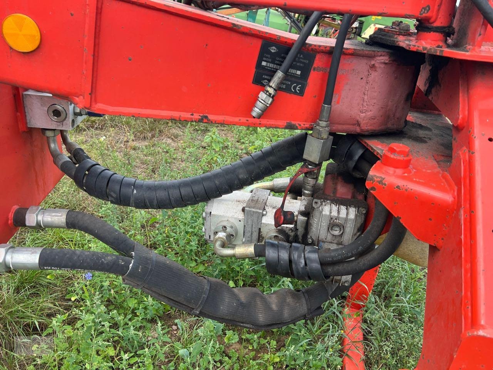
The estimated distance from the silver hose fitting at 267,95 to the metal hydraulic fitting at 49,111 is 41.5 cm.
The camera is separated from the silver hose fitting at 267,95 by 88.5 cm.
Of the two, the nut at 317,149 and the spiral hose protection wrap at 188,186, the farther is the spiral hose protection wrap.
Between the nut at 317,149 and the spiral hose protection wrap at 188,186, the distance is 29.6 cm.
